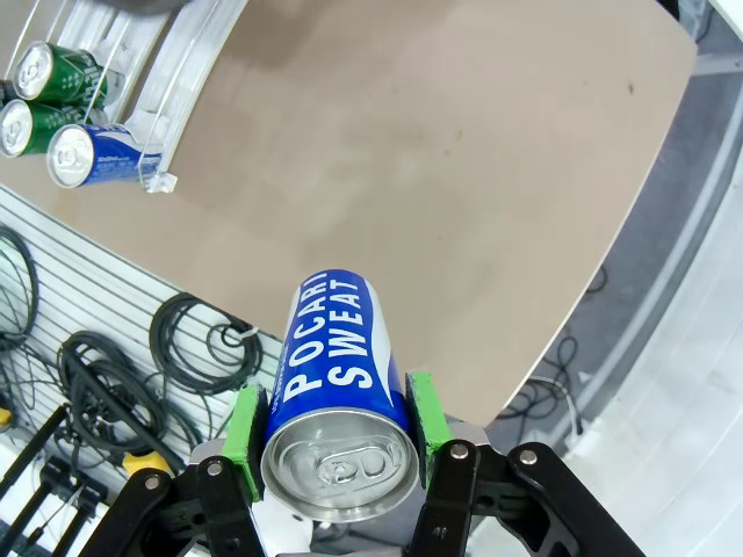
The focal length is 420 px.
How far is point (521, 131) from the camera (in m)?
0.41
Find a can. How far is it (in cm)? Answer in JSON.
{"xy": [339, 461], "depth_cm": 11.9}
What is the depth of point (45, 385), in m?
0.63
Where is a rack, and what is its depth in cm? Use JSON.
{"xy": [120, 40], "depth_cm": 34.5}
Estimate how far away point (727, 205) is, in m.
1.26
